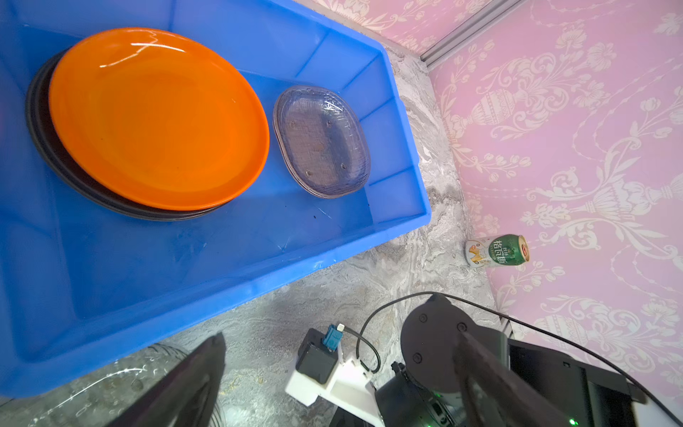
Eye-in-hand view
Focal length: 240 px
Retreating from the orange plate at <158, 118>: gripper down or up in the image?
down
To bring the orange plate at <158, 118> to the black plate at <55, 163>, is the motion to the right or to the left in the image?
left
